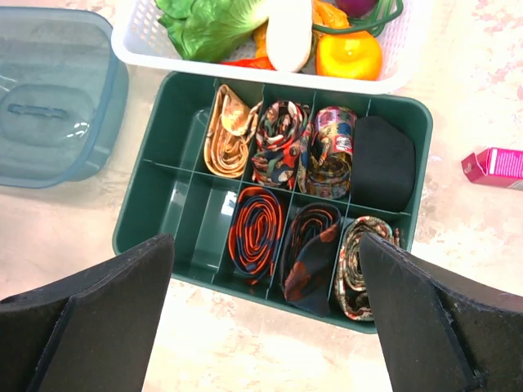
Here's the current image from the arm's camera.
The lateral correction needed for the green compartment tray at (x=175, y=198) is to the left.
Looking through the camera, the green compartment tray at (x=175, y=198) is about 0.434 m away.
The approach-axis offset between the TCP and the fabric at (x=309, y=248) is 0.088 m.
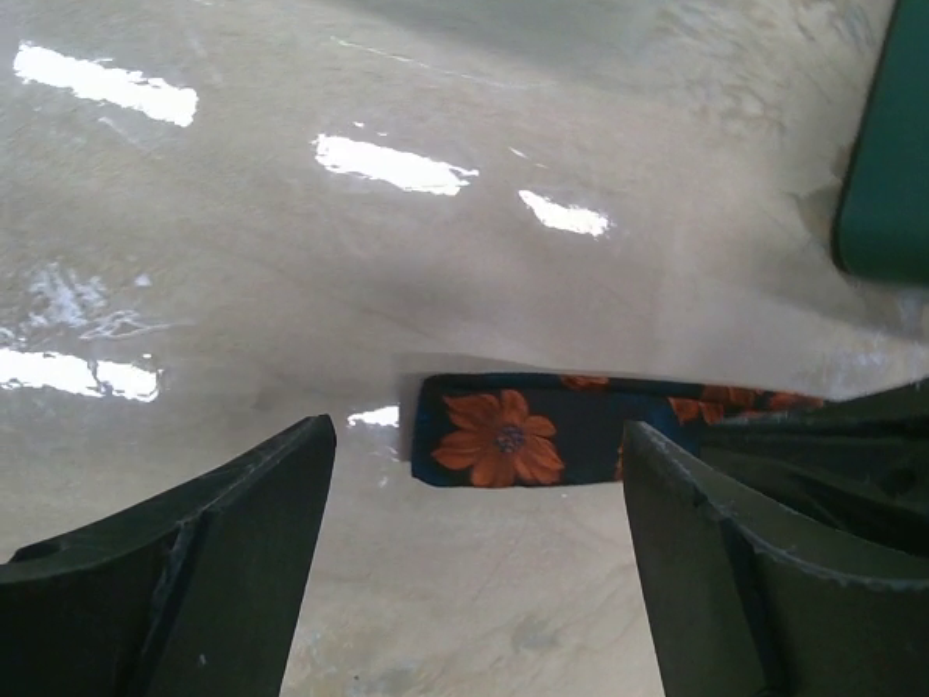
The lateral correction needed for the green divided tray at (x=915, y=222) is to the right.
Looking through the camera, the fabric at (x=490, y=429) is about 0.195 m away.
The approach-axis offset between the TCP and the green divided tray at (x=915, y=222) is 0.104 m.
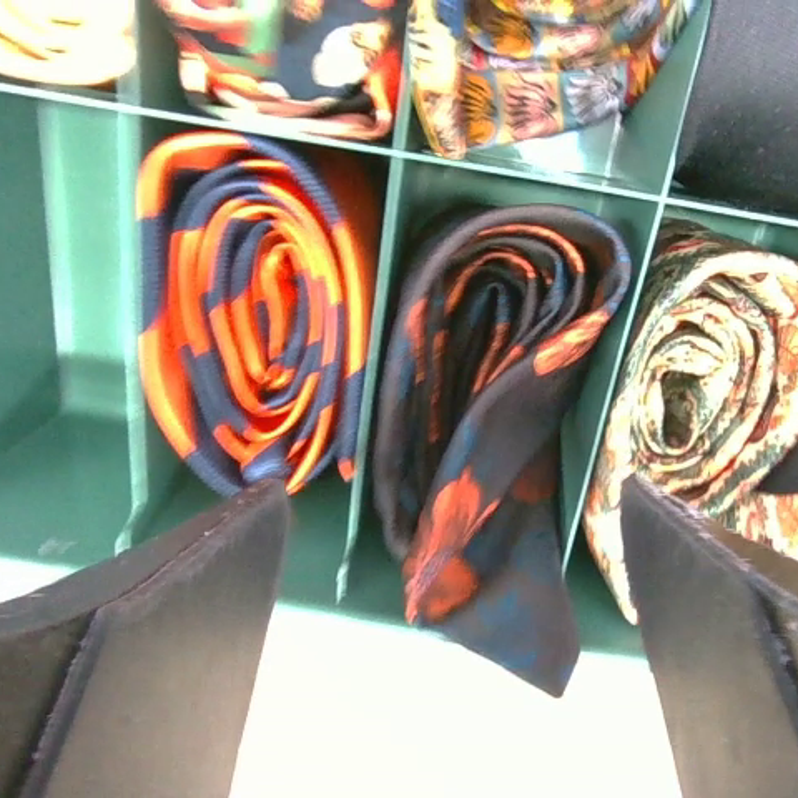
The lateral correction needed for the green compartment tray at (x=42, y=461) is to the left.
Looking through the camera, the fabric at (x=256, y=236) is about 0.171 m away.
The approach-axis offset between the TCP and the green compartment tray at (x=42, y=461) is 0.038 m.
